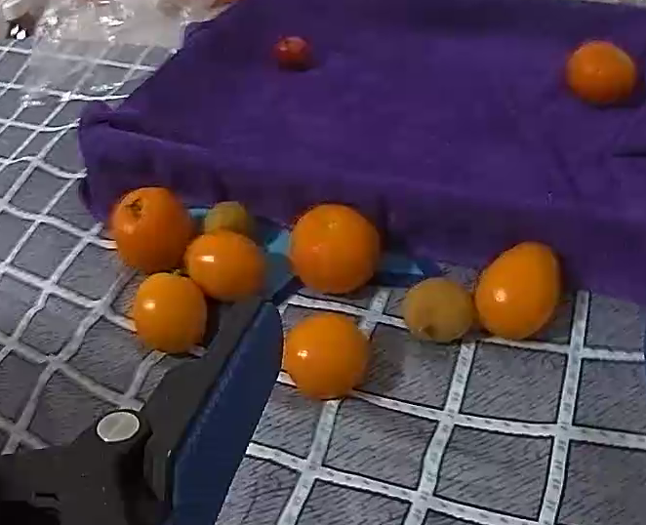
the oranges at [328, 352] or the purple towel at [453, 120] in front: The oranges.
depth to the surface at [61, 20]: 0.46 m.
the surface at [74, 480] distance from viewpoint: 0.07 m.
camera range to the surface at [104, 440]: 0.08 m.
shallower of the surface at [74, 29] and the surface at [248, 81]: The surface at [248, 81].
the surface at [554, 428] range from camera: 0.20 m.
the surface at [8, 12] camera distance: 0.55 m.
